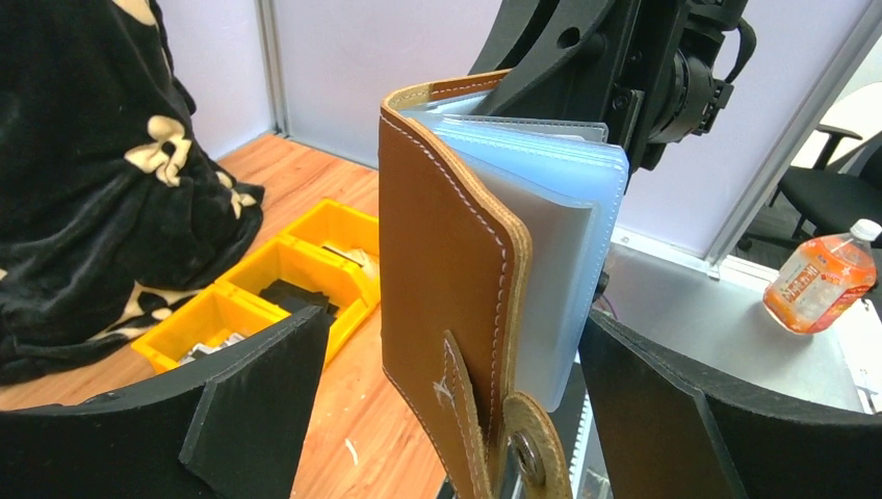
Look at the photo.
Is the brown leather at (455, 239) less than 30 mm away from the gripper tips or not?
No.
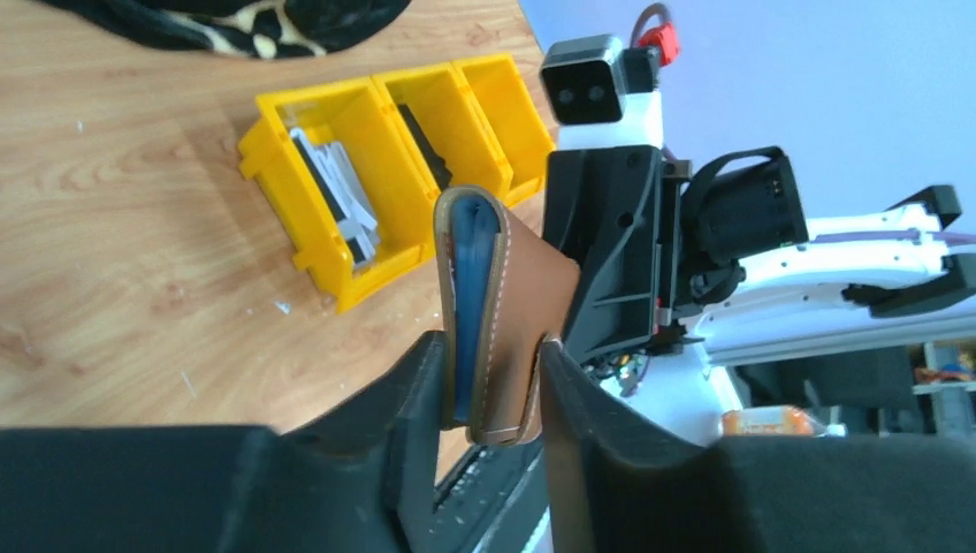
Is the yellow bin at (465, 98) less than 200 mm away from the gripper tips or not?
No.
